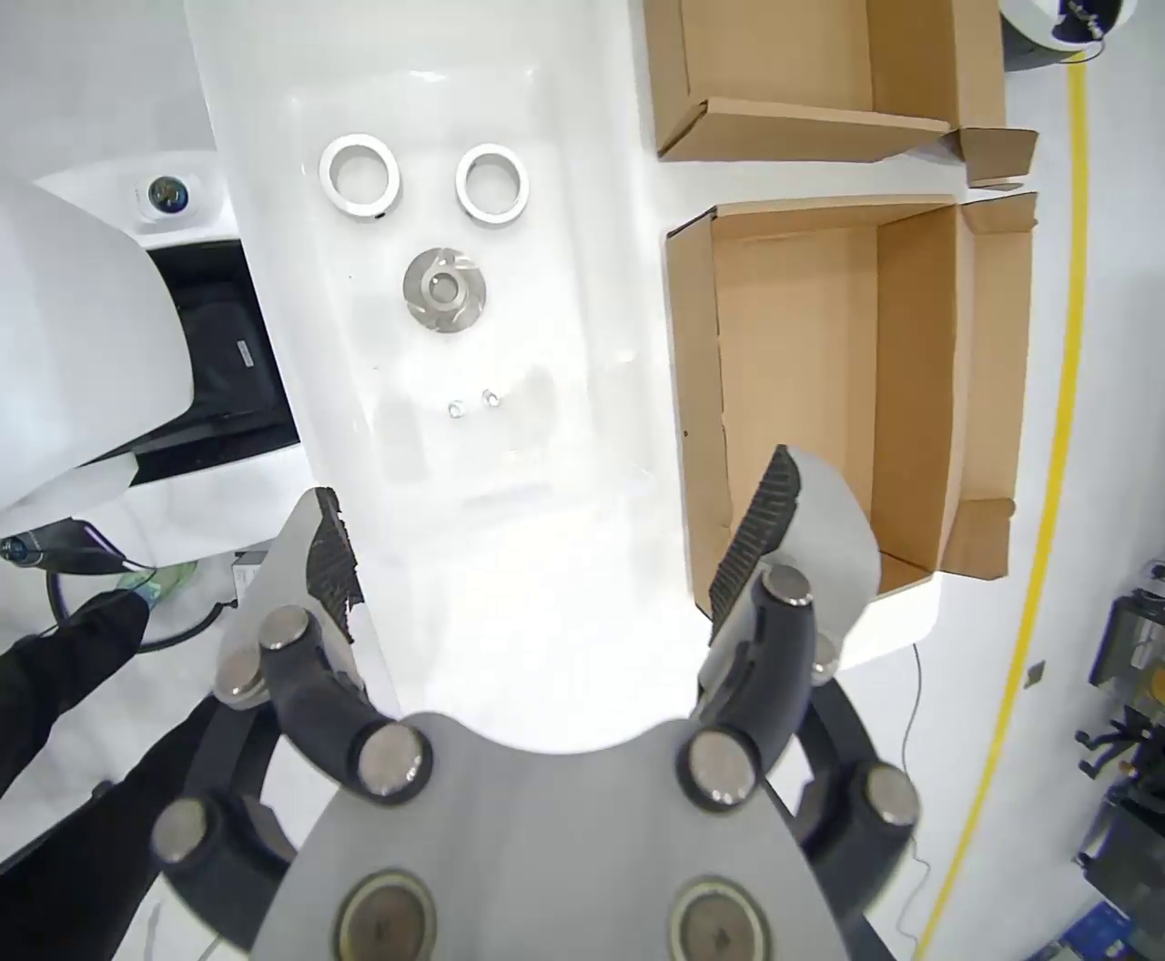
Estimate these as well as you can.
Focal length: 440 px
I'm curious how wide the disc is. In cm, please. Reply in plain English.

That'd be about 5.5 cm.

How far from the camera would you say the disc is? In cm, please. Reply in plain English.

Close to 29.2 cm.

